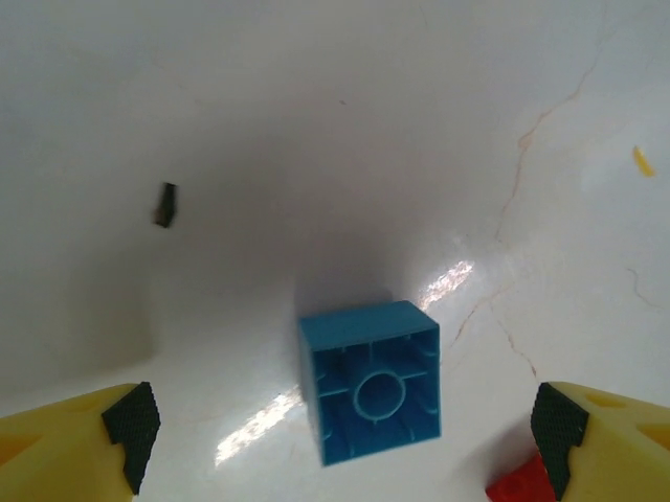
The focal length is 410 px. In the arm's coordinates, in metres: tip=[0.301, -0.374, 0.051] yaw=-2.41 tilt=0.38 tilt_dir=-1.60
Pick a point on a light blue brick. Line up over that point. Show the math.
Light blue brick: pixel (372, 382)
Where the gripper would land: (336, 391)
Gap right in the picture ~ 0.011 m
Gap up in the picture ~ 0.000 m
Picture right, in the arm's axes = (cos(yaw), sin(yaw)) = (cos(-2.41), sin(-2.41)) = (-0.744, -0.668)
Picture up, in the arm's axes = (-sin(yaw), cos(yaw)) = (0.668, -0.744)
Move = gap right * picture right + gap up * picture up = 0.011 * (-0.744, -0.668) + 0.000 * (0.668, -0.744) = (-0.008, -0.007) m
New position = tip + move = (0.301, -0.374) + (-0.008, -0.007) = (0.293, -0.381) m
Distance to move = sqrt((-0.008)**2 + (-0.007)**2) = 0.011 m
Lined up before the move (within 0.02 m)? 0.011 < 0.02, so yes
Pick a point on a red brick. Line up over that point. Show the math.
Red brick: pixel (515, 487)
Where the gripper would land: (336, 391)
Gap right in the picture ~ 0.066 m
Gap up in the picture ~ -0.054 m
Picture right, in the arm's axes = (cos(yaw), sin(yaw)) = (cos(-2.41), sin(-2.41)) = (-0.744, -0.668)
Picture up, in the arm's axes = (-sin(yaw), cos(yaw)) = (0.668, -0.744)
Move = gap right * picture right + gap up * picture up = 0.066 * (-0.744, -0.668) + (-0.054) * (0.668, -0.744) = (-0.085, -0.004) m
New position = tip + move = (0.301, -0.374) + (-0.085, -0.004) = (0.216, -0.378) m
Distance to move = sqrt((-0.085)**2 + (-0.004)**2) = 0.085 m
Lined up before the move (within 0.02 m)? 0.085 >= 0.02, so no
